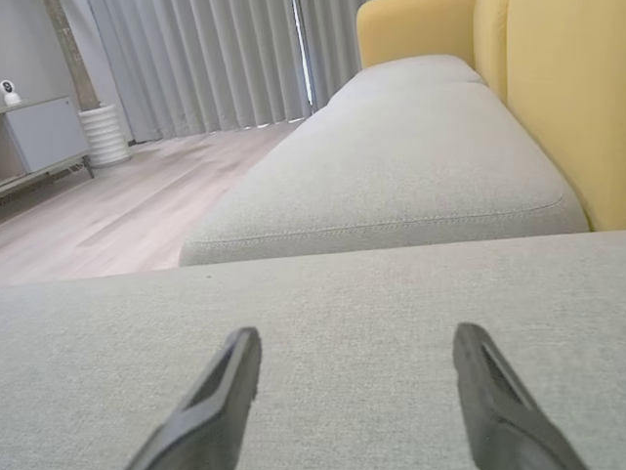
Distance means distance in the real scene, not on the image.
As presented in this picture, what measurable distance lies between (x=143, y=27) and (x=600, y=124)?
12.935ft

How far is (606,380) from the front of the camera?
0.699ft

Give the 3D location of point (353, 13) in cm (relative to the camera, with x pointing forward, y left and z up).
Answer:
(357.5, -28.8, 153.3)

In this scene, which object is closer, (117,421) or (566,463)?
(566,463)

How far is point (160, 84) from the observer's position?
158.95 inches

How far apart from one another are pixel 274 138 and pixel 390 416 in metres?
3.192

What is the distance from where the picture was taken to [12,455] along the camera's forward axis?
0.847ft

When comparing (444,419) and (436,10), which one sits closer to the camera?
(444,419)

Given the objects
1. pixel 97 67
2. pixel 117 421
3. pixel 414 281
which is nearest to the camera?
pixel 117 421

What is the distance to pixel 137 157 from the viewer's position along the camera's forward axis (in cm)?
363.8

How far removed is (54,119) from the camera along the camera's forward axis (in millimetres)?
2964

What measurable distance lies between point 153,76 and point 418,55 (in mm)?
2252

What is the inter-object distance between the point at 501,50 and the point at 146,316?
1.492 meters

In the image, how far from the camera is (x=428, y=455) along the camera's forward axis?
19.5 cm

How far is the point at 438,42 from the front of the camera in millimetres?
2629

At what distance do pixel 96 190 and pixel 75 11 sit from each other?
1.629 m

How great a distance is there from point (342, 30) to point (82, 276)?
2.734 m

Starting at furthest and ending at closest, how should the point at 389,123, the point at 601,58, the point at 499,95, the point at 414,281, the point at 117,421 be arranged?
the point at 499,95 > the point at 389,123 > the point at 601,58 > the point at 414,281 > the point at 117,421

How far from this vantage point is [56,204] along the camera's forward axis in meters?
2.693

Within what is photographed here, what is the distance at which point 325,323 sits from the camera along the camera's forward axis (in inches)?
12.21

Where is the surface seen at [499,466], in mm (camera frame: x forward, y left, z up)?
(73, -31, -38)

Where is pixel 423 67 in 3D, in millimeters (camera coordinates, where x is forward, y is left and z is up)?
(2048, -455, 677)

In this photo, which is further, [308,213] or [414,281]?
[308,213]
